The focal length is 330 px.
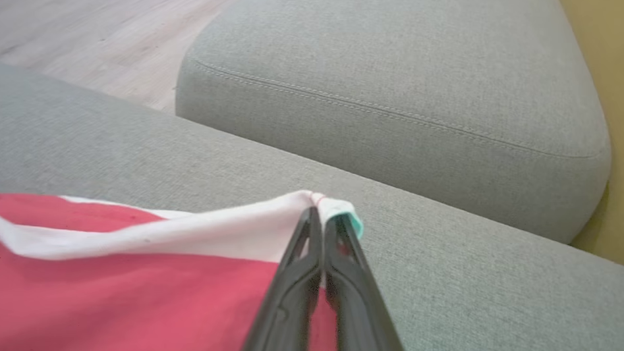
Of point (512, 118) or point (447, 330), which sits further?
point (512, 118)

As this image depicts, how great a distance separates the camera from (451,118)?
0.35m

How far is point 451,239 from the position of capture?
0.23 m

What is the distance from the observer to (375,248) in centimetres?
21.4

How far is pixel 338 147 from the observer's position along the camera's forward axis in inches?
15.39

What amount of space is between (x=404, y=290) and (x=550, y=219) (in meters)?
0.26

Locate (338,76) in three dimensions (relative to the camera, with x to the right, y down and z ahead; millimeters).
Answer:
(32, -119, 393)

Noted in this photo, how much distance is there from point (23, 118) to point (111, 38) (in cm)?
111.9

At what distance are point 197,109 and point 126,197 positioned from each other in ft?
0.75

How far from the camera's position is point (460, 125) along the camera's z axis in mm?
350

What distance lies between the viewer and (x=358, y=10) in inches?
19.15

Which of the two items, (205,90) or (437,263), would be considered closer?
(437,263)

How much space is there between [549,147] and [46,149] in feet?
1.56

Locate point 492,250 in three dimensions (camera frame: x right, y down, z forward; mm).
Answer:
(128, 53, 224)

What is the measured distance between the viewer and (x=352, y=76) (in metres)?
0.39

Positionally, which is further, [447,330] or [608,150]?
[608,150]

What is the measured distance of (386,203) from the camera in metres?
0.25

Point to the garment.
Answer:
[94,302]
